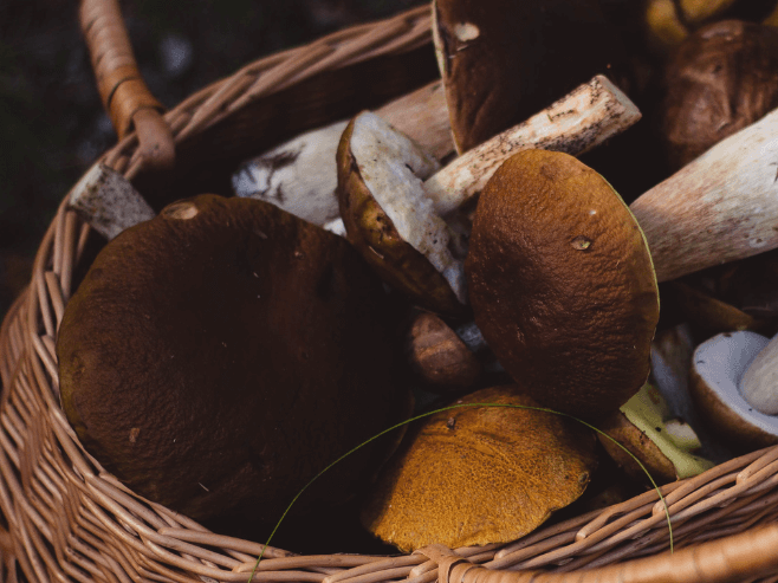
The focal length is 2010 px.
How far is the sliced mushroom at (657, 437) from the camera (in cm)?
71.2
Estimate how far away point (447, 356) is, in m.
0.740
